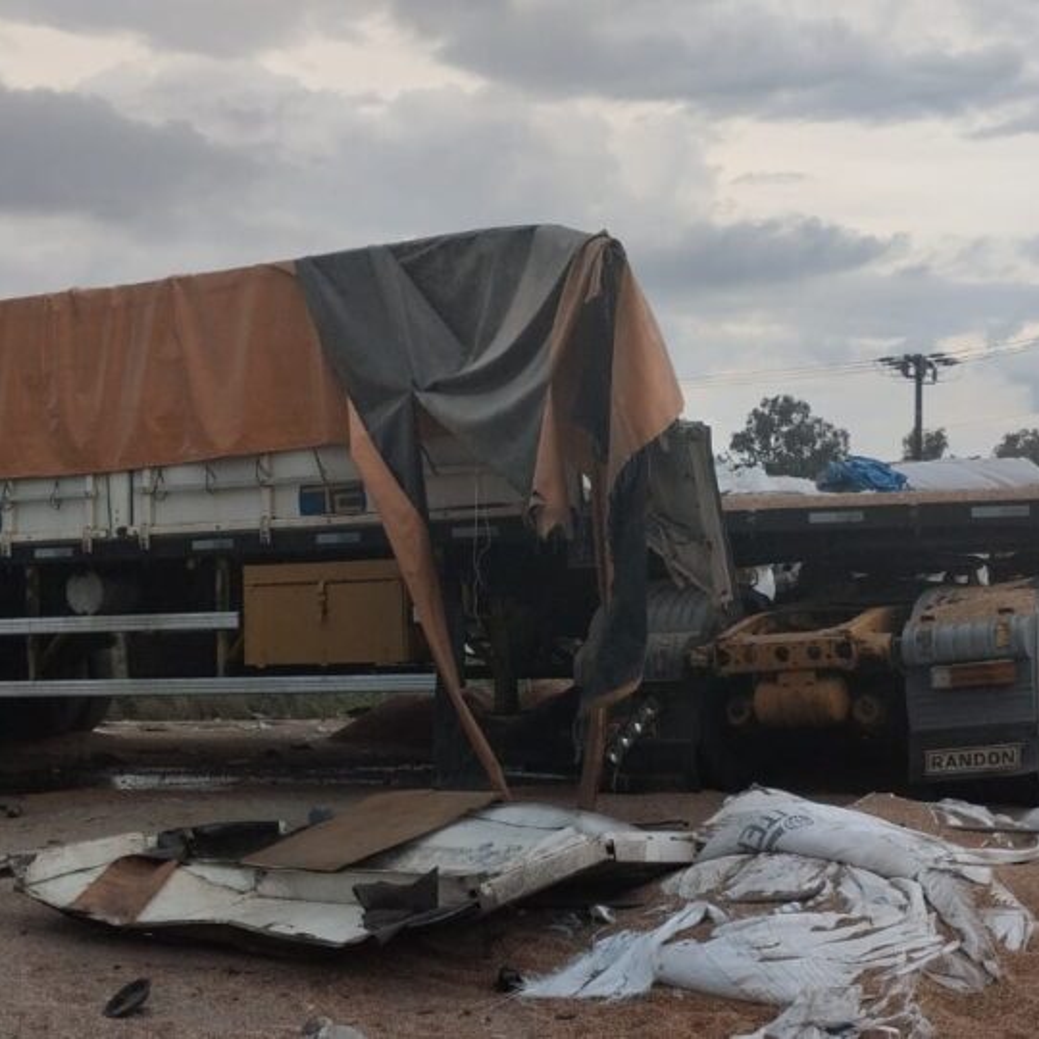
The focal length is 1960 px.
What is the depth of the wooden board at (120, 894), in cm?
727.0
